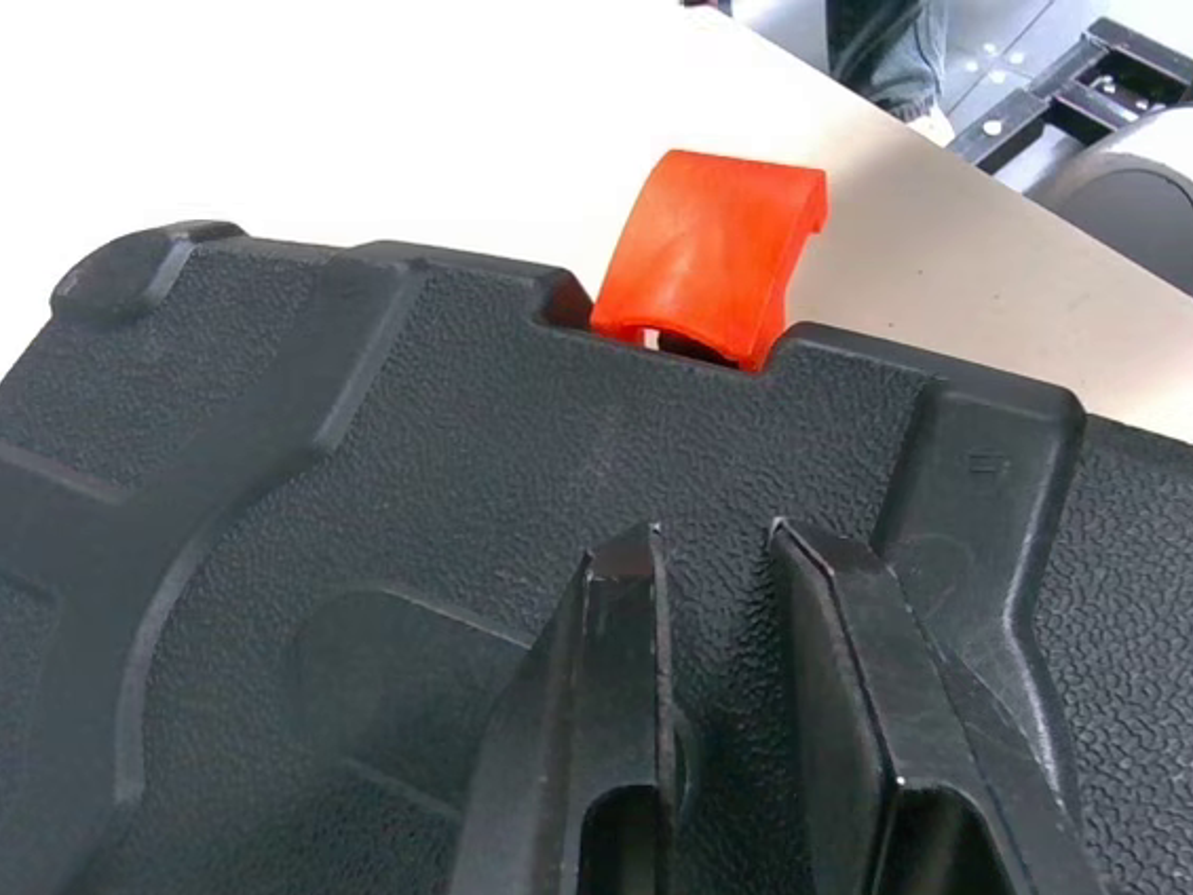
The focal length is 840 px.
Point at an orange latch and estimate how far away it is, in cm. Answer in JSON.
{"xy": [718, 231], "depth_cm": 13.2}
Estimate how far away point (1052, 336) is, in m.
0.172
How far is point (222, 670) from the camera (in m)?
0.111
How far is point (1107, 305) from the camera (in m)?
0.173
